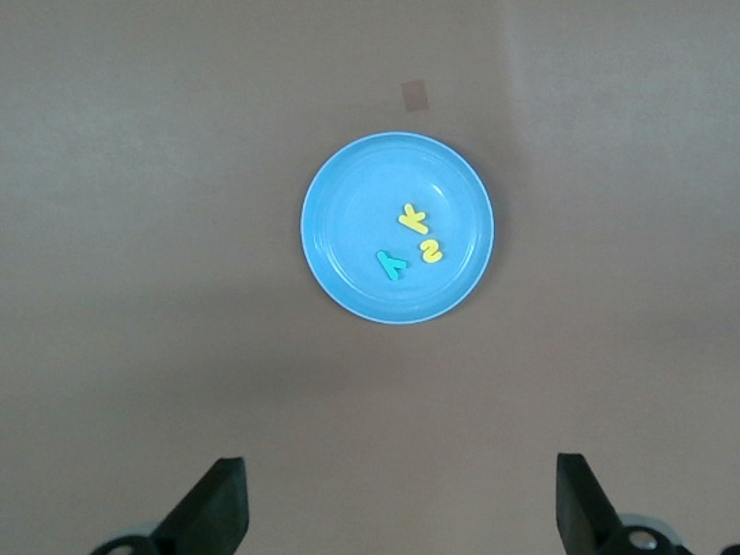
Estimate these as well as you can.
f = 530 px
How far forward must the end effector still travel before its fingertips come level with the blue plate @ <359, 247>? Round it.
16 inches.
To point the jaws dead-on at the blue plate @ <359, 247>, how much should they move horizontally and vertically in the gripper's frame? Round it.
Left by 3 inches; up by 2 inches.
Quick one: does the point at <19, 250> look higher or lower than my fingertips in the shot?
Higher.
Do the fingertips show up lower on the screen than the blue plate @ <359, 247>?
Yes.
